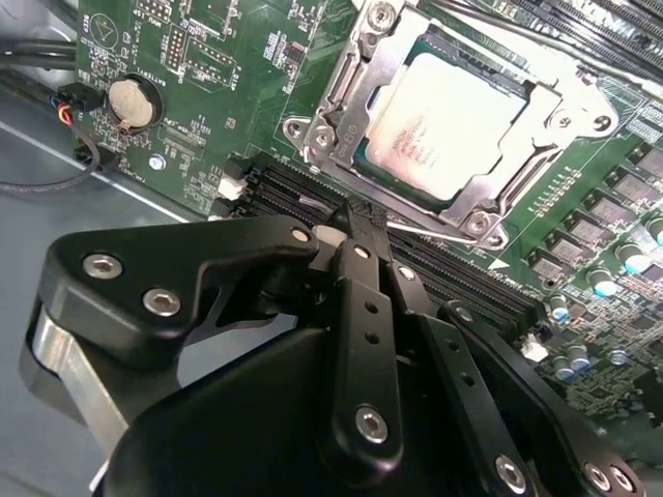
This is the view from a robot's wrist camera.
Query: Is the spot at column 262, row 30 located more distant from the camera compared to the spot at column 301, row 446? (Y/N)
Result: Y
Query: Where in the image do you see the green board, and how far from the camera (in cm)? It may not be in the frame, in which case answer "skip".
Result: column 208, row 61, 15.8 cm
